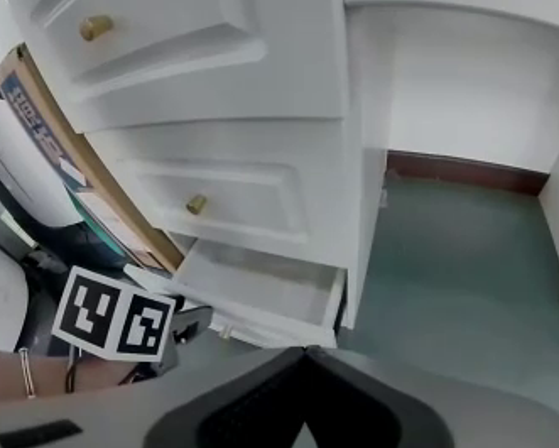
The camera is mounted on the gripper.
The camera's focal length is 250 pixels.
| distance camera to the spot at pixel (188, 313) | 11.9 inches |
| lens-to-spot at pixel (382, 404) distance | 2.4 inches |
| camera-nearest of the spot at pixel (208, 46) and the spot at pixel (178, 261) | the spot at pixel (208, 46) |
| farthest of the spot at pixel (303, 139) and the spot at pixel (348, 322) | the spot at pixel (348, 322) |
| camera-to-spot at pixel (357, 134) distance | 7.7 inches |
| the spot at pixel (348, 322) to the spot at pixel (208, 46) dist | 21.4 inches |
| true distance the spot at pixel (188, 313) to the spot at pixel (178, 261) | 12.2 inches |
